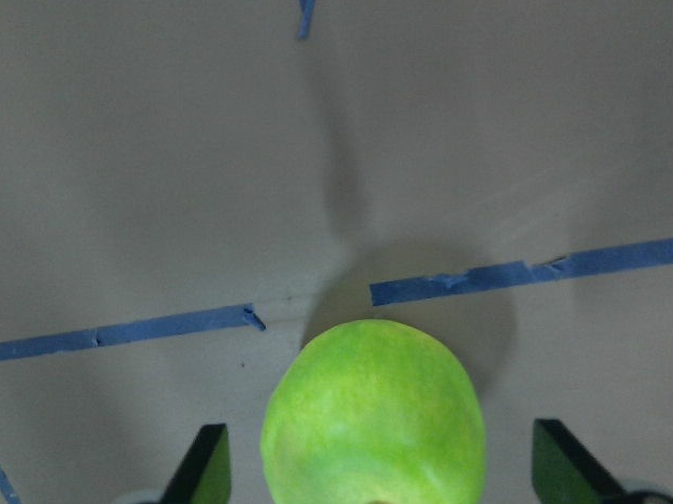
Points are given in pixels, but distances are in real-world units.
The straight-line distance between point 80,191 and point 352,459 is 153 millimeters.
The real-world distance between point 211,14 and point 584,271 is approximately 161 millimeters.
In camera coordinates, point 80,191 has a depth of 207 millimeters.
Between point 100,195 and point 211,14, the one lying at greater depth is point 100,195.
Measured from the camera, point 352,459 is 146 millimeters away.
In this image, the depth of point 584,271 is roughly 180 millimeters.
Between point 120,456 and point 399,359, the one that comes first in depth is point 399,359.
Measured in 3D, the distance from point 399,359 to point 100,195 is 139 millimeters.
